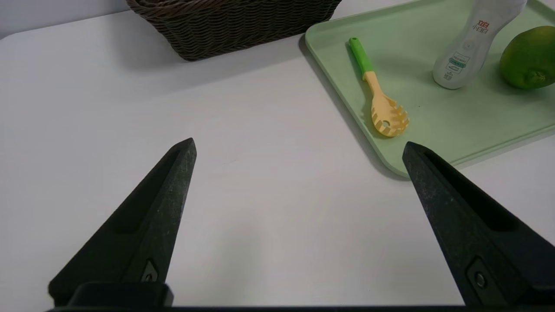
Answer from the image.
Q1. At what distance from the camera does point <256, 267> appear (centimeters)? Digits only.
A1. 24.8

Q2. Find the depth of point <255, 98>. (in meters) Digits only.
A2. 0.351

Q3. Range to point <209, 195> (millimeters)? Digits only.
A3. 284

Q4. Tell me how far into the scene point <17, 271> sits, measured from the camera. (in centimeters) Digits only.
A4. 24.9

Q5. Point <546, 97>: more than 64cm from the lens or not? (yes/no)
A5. No

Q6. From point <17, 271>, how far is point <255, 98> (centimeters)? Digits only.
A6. 28.9

